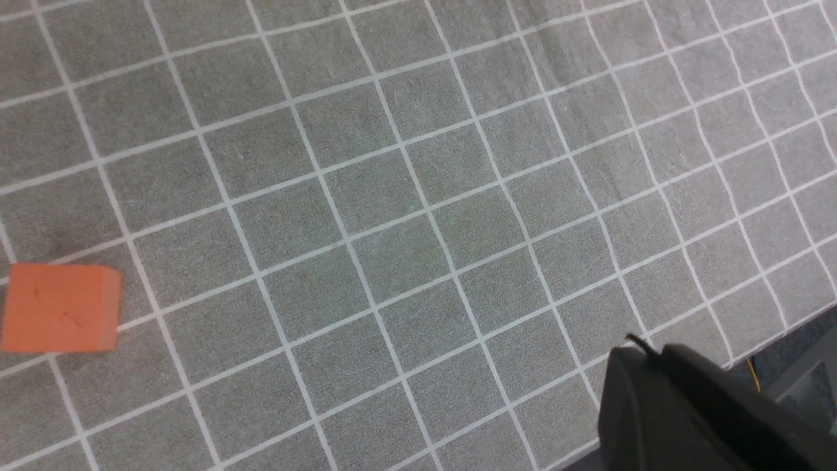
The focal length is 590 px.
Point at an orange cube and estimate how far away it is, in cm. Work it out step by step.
Position in the image: (62, 296)
Opposite edges: (59, 351), (62, 265)
Span in pixels = sqrt((62 - 59)^2 + (351 - 265)^2) = 86 px
Physical span: about 3.5 cm
Distance = focal length * physical span / span in pixels = 590 * 3.5 / 86 = 24.0 cm
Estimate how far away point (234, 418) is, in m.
0.286
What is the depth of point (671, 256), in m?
0.366
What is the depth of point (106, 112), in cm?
29.1
